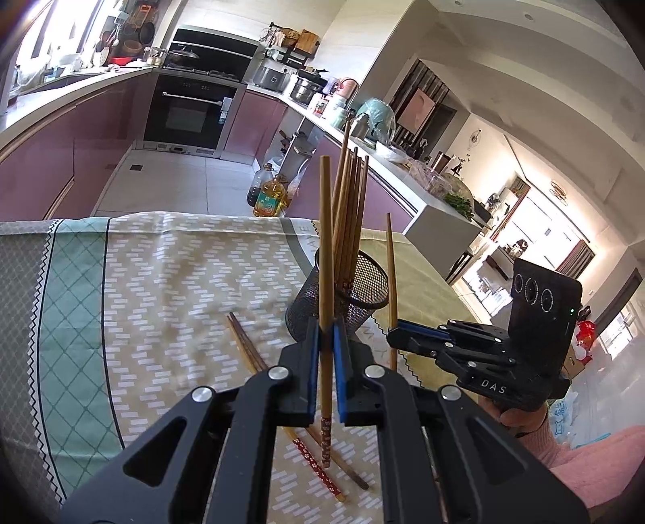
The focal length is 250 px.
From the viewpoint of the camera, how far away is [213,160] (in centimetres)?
211.9

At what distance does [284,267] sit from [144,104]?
2.26 metres

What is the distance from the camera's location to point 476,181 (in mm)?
4825

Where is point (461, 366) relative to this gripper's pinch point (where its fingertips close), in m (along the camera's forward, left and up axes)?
(0.015, -0.098, -0.040)

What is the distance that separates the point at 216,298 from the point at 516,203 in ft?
25.16

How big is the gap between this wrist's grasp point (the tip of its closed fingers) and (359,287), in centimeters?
16.4

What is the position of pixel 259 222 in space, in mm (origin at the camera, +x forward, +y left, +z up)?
(383, 102, 61)

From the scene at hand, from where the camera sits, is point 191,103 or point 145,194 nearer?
point 145,194

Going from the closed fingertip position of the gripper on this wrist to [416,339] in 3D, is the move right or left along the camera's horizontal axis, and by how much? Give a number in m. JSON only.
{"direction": "right", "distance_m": 0.073}

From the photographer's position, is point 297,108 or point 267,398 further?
point 297,108

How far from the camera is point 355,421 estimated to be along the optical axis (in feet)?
0.22

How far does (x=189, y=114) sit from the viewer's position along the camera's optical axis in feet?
5.59

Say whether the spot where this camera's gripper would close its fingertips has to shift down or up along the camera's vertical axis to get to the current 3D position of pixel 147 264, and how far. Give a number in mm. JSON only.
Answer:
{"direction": "up", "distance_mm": 31}

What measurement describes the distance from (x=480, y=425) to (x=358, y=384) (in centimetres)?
4.4

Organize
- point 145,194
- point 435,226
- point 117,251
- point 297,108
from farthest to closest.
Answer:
point 297,108
point 145,194
point 435,226
point 117,251

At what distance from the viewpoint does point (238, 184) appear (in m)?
1.98

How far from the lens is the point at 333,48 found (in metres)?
1.83

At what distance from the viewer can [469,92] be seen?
2866mm

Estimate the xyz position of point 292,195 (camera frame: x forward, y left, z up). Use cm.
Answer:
(171.6, 22.9, 46.5)

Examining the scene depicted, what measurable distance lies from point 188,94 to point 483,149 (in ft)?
17.89

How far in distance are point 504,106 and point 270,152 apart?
3.55m

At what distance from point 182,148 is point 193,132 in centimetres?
19.5

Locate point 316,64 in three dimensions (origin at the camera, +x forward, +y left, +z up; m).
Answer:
(2.068, 0.082, 2.118)

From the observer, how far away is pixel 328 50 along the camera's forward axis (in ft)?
6.22

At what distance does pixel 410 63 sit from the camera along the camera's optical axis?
2630 millimetres

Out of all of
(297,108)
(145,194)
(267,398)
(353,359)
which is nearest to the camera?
(267,398)

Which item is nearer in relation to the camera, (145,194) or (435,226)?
(435,226)
